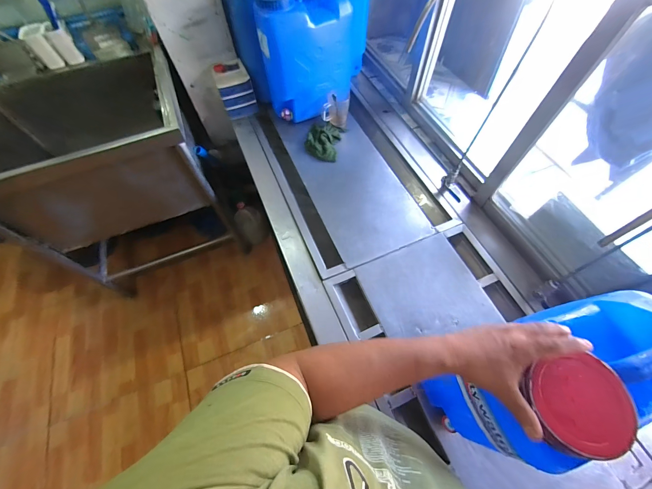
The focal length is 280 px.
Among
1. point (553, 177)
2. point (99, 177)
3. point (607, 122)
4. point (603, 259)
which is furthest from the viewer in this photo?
point (553, 177)

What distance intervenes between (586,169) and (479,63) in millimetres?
659

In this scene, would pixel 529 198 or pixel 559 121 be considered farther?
pixel 559 121

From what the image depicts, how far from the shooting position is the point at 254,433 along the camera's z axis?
8.20 inches

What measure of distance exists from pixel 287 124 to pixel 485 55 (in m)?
0.873

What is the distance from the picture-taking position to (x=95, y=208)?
3.477 ft

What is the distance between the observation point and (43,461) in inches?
44.66

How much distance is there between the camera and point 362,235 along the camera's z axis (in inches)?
35.74

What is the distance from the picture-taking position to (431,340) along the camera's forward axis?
1.181 feet

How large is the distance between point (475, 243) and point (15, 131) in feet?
5.983

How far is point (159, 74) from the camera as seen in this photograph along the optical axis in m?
0.962

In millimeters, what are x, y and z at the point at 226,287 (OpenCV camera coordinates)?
(-549, 238, 1523)

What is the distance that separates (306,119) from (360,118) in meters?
0.287

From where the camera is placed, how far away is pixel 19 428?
121.4 cm

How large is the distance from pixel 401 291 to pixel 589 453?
1.762 ft

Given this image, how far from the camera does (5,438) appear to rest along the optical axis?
1.194 m

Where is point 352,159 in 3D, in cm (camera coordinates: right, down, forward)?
(10.1, -33.1, 107.5)

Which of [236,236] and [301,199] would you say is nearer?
[301,199]

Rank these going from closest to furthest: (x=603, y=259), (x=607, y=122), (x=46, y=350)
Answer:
(x=603, y=259)
(x=607, y=122)
(x=46, y=350)

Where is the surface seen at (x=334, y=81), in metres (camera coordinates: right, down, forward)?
(0.034, -0.629, 1.066)

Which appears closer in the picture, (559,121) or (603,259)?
(603,259)

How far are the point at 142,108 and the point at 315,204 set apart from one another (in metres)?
0.977

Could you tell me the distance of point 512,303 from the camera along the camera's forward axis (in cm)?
81.9
